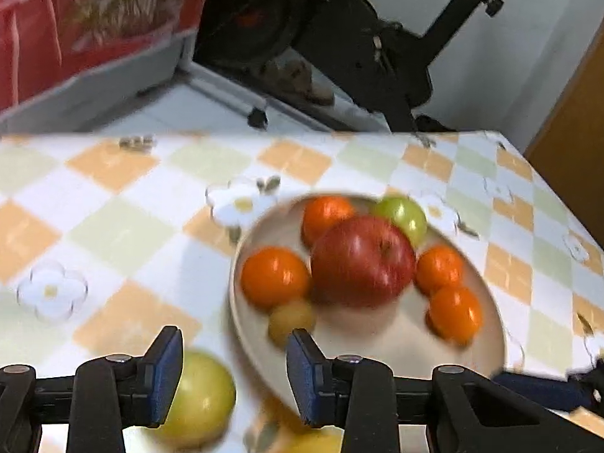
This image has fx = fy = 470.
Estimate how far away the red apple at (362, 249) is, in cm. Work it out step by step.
Real span ≈ 5.7 cm
Edges: (362, 213), (362, 308)
Span in pixels = 308 − 213 = 95 px
Distance from the camera = focal length × real span ÷ span in pixels = 470 × 5.7 ÷ 95 = 28.2 cm
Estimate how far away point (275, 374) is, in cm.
25.5
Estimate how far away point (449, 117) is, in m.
1.37
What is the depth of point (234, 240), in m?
0.33
